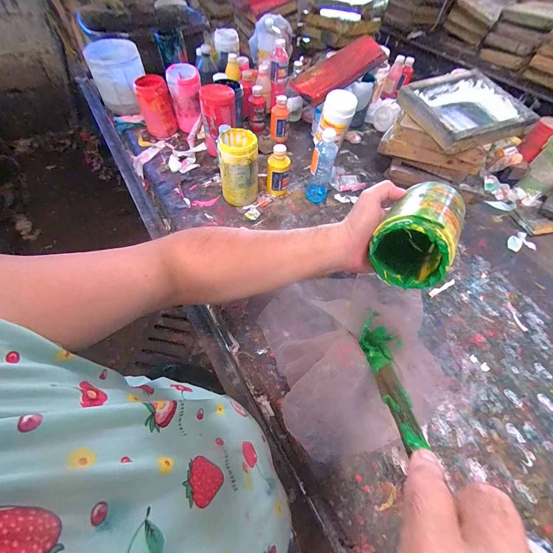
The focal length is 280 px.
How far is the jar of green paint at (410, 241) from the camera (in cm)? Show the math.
Edges: (420, 183), (420, 289)
True size ≈ 14.3 cm
Size in pixels = 289 - 183 = 106 px
Depth = focal length · true size / size in pixels = 280 · 14.3 / 106 = 37.8 cm
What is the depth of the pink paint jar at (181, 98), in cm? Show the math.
Edges: (171, 65), (189, 133)
True size ≈ 21.9 cm
Size in pixels = √((189 - 171)² + (133 - 65)²) = 70 px
Depth = focal length · true size / size in pixels = 280 · 21.9 / 70 = 87.6 cm
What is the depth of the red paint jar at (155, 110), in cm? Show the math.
Edges: (145, 75), (167, 138)
True size ≈ 21.1 cm
Size in pixels = √((167 - 145)² + (138 - 75)²) = 67 px
Depth = focal length · true size / size in pixels = 280 · 21.1 / 67 = 88.2 cm
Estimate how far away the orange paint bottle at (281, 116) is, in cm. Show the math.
Edges: (281, 94), (277, 143)
True size ≈ 15.7 cm
Size in pixels = √((281 - 277)² + (143 - 94)²) = 49 px
Depth = focal length · true size / size in pixels = 280 · 15.7 / 49 = 89.7 cm
